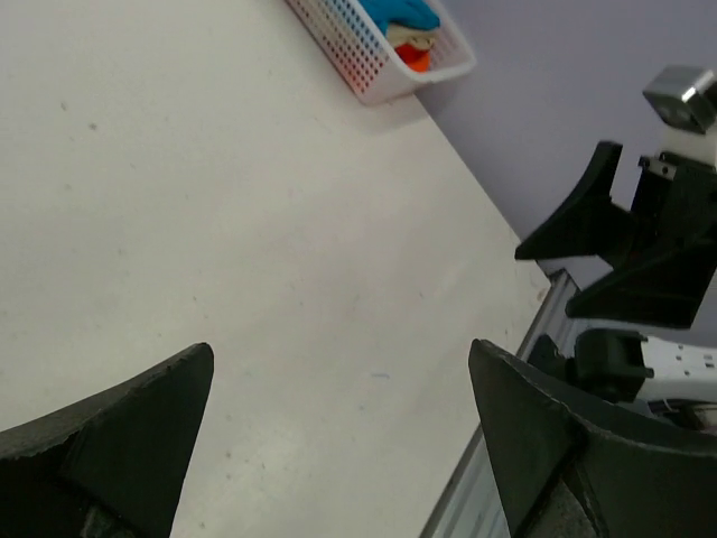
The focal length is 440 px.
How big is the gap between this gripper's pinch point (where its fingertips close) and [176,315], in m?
0.273

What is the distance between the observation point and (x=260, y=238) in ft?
1.508

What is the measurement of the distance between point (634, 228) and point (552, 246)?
2.53 inches

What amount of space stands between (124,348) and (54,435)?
0.299 m

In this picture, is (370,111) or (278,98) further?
(370,111)

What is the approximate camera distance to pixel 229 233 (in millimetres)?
439

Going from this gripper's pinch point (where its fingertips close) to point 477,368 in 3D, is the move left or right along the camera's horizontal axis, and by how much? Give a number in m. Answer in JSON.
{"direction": "right", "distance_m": 0.044}

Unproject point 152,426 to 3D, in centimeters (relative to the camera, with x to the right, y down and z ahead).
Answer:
(-5.1, 3.7, 10.3)

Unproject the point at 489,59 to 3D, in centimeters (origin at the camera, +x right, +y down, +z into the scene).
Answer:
(21.2, -36.7, 74.7)

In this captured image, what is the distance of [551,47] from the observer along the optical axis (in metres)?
0.691

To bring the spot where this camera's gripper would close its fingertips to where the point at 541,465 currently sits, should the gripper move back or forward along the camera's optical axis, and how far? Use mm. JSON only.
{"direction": "back", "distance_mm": 56}

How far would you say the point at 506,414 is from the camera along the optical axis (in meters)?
0.113

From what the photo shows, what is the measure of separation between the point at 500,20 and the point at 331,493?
74.0 centimetres

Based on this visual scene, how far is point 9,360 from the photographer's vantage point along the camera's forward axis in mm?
293

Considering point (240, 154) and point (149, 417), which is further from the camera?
point (240, 154)

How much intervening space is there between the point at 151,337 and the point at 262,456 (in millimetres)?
135

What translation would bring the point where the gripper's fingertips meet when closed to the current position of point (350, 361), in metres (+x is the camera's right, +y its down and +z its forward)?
(-0.008, 0.069, 0.314)

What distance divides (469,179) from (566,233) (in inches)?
16.77

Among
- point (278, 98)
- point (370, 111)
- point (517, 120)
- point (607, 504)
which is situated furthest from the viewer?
point (517, 120)

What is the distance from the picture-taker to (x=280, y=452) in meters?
0.378

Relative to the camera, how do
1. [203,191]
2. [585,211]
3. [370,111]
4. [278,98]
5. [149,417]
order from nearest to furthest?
[149,417], [585,211], [203,191], [278,98], [370,111]

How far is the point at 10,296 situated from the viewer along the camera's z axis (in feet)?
1.012

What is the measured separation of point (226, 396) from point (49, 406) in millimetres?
124

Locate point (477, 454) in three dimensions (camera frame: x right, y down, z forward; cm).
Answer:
(13.3, 21.5, 51.4)

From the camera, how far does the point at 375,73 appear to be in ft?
1.968

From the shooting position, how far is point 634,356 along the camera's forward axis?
52.1cm

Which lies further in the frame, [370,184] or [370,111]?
[370,111]
